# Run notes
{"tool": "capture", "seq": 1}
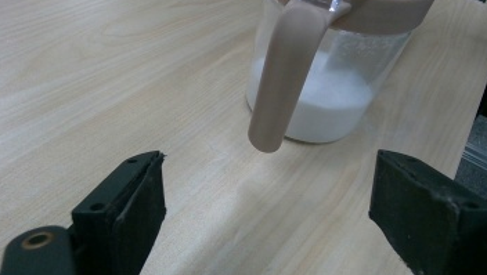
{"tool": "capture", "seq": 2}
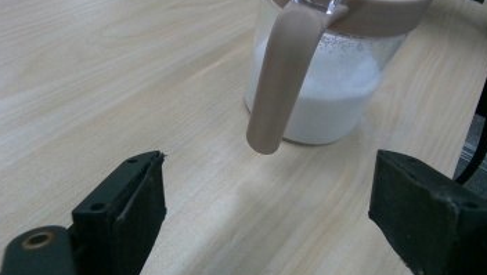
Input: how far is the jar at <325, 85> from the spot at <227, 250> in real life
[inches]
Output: 3.7 in
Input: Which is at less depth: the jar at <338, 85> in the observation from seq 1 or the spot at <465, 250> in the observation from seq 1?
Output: the spot at <465, 250> in the observation from seq 1
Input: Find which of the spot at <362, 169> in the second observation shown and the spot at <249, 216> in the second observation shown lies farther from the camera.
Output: the spot at <362, 169> in the second observation shown
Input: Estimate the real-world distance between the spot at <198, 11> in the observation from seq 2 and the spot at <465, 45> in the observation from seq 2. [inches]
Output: 10.7 in
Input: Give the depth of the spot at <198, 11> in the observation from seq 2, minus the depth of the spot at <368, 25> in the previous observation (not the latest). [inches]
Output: 6.2 in
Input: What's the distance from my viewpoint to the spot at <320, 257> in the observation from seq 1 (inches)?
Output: 5.5 in
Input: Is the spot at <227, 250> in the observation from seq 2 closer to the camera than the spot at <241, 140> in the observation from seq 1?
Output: yep
